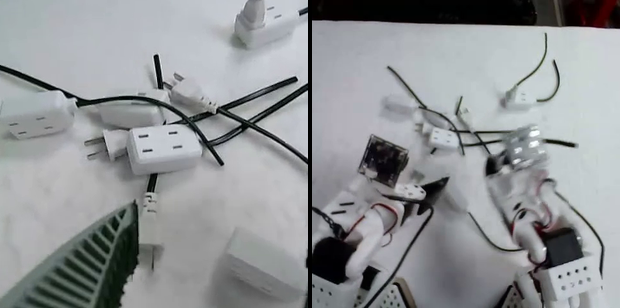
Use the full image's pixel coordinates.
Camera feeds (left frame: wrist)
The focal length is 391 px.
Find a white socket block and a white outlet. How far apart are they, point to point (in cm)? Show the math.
White socket block: pixel (264, 264), depth ≈ 21.9 cm
White outlet: pixel (165, 149), depth ≈ 26.4 cm
Offset across the image ≈ 8.4 cm
Depth offset = 26.4 - 21.9 = 4.5 cm
Distance = √(offset across the image² + depth offset²) = √(8.4² + 4.5²) = 9.5 cm
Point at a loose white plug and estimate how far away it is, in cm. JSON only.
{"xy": [150, 235], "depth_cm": 25.2}
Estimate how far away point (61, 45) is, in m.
0.359
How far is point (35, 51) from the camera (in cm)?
35.8
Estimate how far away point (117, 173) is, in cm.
28.3
